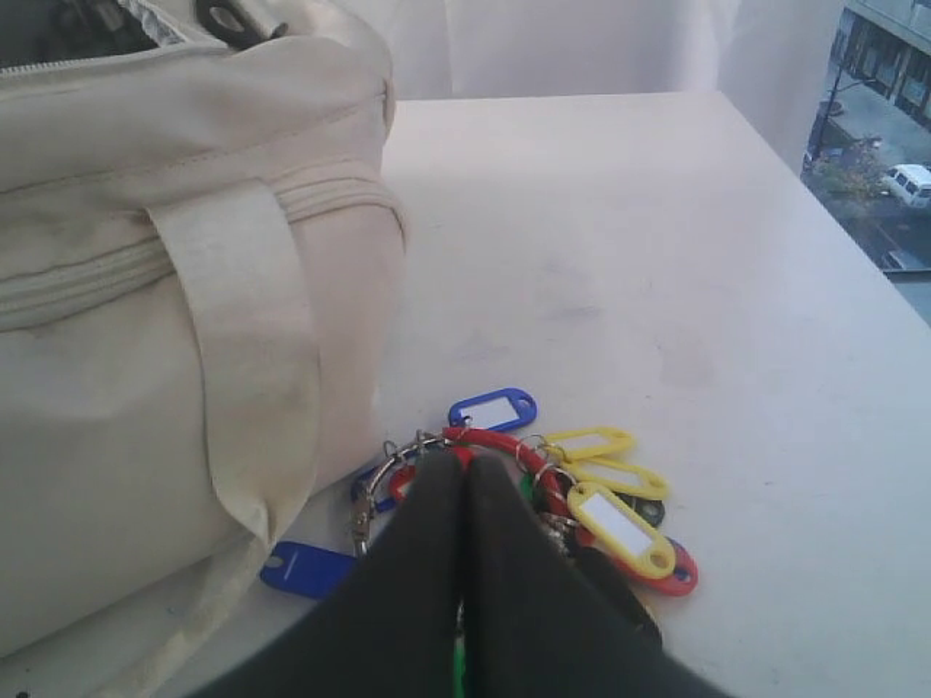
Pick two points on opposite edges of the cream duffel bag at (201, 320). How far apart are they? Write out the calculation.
Actual span ≈ 24.7 cm
Endpoints: (201, 29), (201, 639)
Apparent span = 639 - 29 = 610 px
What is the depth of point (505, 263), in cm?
47.0
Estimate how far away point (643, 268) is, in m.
0.463
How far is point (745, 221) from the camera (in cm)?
50.5
